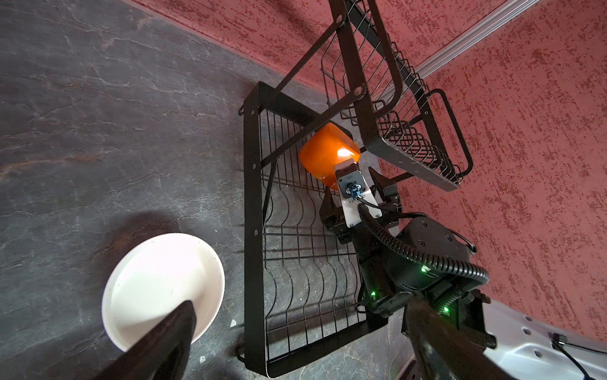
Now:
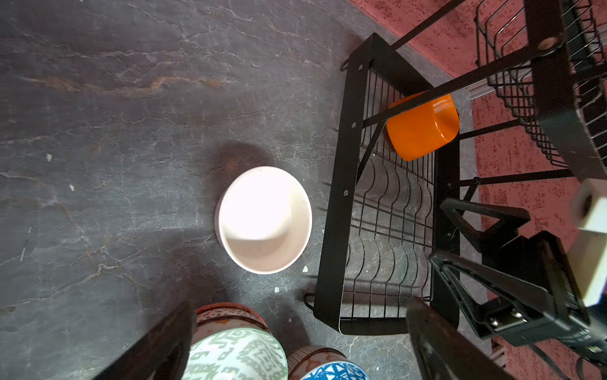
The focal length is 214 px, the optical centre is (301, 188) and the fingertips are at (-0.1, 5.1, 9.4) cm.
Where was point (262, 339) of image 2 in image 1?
out of view
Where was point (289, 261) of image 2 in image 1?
[206, 324]
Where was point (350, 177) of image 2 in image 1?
[257, 217]
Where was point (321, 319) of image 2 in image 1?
[254, 370]
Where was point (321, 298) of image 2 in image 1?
[250, 348]
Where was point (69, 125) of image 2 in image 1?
out of view
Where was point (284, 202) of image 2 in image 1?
[193, 262]
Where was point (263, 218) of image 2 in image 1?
[169, 286]
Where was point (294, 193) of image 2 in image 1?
[201, 250]
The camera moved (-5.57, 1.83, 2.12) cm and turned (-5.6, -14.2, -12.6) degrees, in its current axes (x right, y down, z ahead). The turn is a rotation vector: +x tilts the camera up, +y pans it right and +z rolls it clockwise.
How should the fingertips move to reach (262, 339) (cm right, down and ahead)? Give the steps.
Same point in image 1: out of view, so can't triangulate
Estimated depth ≈ 17.3 cm
Right of the camera ≈ -3.1 cm
Down from the camera ≈ 11.4 cm
From the fingertips = (right, down, depth) - fingertips = (-3.1, 11.4, 17.3) - (-0.1, 5.1, 9.4) = (-3.0, 6.3, 7.9) cm
Is that point where the fingertips would close? no
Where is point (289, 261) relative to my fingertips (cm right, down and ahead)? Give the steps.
Same point in image 1: (206, 324)
Lens distortion: small
With the camera's turn undone = (206, 324) rotated by (5.6, 14.2, 12.6) degrees = (246, 272)
Disparity in x = 246 - 289 = -43 px
Pixels from centre = 246 - 301 = -55 px
Depth = (focal length × move right - pixels from centre × move ahead) / disparity = (214 × (-5.57) - (-55) × 2.12) / (-43) = (-1191.98 - (-116.6)) / (-43) = -1075.38 / (-43) = 25.0 cm
Right of the camera ≈ -1.4 cm
Down from the camera ≈ 7.9 cm
From the fingertips = (right, down, depth) - fingertips = (-1.4, 7.9, 25.0) - (-0.1, 5.1, 9.4) = (-1.3, 2.8, 15.6) cm
Is that point where the fingertips would close? no
